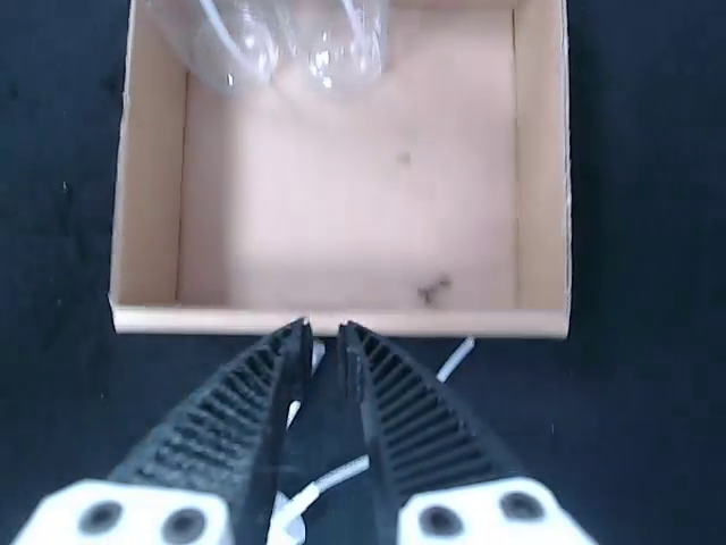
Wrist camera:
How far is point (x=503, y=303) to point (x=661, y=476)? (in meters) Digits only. 0.095
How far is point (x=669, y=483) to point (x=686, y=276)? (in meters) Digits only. 0.089
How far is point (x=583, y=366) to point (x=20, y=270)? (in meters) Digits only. 0.253
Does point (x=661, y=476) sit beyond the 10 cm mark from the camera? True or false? true
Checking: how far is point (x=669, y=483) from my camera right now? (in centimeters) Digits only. 21.3
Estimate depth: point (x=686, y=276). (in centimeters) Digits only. 23.1
